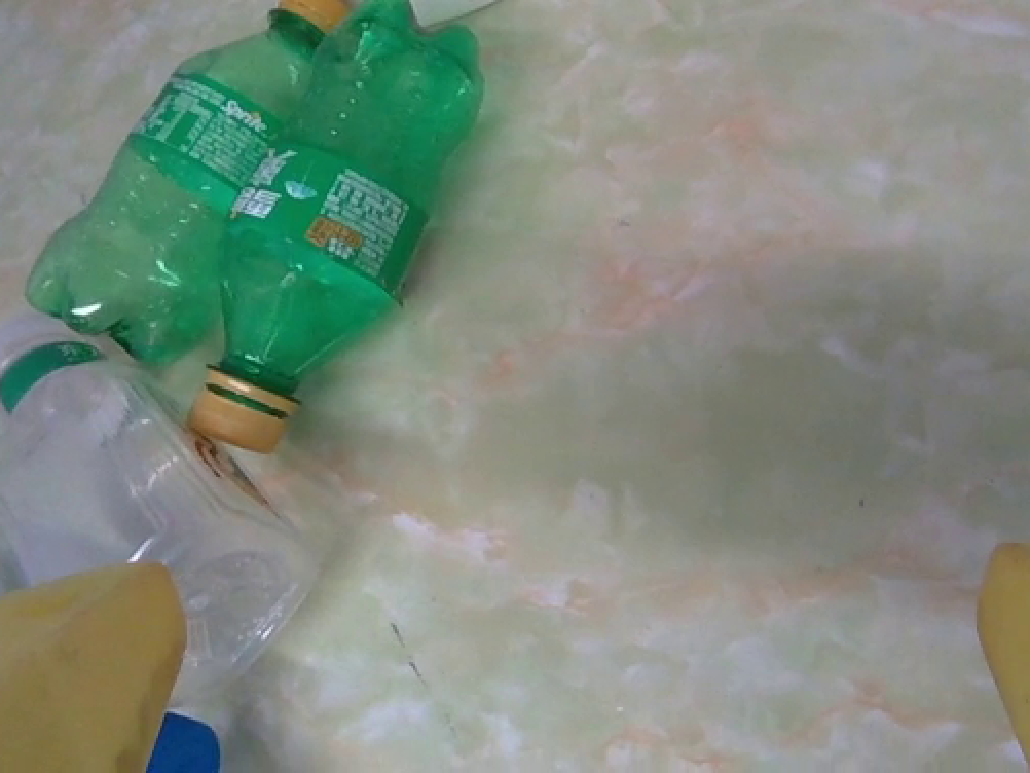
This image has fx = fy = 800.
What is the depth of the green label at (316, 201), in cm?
25.8
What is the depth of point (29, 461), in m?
0.24
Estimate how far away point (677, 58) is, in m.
0.31
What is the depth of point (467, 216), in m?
0.30
